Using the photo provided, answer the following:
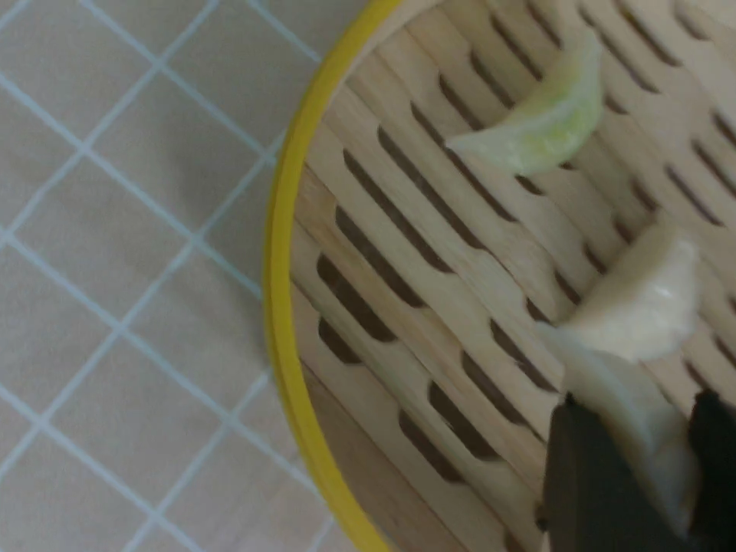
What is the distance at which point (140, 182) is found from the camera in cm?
25.1

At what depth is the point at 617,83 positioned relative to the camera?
251 mm

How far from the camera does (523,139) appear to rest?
23.5cm

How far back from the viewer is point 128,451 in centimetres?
24.2

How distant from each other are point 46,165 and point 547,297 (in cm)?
18.1

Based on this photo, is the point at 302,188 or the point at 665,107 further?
the point at 665,107

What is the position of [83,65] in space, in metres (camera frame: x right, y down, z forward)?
(-0.102, -0.076, 0.253)

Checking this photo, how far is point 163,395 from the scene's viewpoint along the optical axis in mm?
245

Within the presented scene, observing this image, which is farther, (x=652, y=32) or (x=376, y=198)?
(x=652, y=32)

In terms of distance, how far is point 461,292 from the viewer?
9.15 inches

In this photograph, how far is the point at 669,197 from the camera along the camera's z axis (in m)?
0.25

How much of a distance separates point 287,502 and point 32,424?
92mm

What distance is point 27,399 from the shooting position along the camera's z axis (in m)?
0.24

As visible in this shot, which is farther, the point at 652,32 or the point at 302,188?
the point at 652,32

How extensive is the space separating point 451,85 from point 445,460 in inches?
5.01

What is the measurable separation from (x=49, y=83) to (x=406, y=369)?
0.16 m

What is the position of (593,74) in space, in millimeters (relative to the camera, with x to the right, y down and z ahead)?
(77, -69, 241)

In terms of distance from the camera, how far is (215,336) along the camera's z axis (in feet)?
0.82

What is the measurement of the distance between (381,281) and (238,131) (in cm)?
8.0

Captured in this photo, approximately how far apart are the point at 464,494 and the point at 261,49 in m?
0.17

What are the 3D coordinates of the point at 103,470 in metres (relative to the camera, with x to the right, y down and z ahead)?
(-0.091, 0.067, 0.240)
